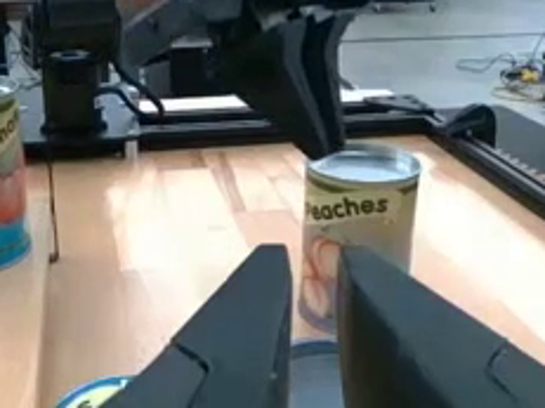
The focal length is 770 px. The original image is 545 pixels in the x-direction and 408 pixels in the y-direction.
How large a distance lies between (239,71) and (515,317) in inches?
9.14

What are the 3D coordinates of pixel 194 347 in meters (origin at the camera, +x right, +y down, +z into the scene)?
(-0.008, 0.014, 0.074)

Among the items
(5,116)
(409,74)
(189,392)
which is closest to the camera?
(189,392)

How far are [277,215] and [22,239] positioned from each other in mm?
231

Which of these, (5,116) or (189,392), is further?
(5,116)

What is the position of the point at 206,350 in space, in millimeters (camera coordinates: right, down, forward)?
(-6, 14, 73)

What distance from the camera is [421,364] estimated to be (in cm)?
7.2

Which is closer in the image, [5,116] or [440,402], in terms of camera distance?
[440,402]

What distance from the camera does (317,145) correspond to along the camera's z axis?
0.415 m

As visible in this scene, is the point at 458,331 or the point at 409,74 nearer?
the point at 458,331

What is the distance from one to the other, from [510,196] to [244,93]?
34.0 cm

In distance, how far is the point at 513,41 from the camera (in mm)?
4331

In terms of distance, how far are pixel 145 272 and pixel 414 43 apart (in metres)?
4.048

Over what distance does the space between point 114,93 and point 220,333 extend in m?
0.760

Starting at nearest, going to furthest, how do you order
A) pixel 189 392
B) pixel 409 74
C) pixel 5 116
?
pixel 189 392, pixel 5 116, pixel 409 74

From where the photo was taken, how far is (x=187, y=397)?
6.4 centimetres

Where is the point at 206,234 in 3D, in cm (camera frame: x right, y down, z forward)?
(-5.1, 2.3, 58.5)

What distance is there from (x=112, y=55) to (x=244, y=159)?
0.164 m

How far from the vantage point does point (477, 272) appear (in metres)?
0.537

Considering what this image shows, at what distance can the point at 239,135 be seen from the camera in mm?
785

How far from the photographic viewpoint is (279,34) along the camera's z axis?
38.3 cm

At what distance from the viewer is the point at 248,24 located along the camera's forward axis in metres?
0.385

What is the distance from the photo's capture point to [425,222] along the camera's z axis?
2.004 ft
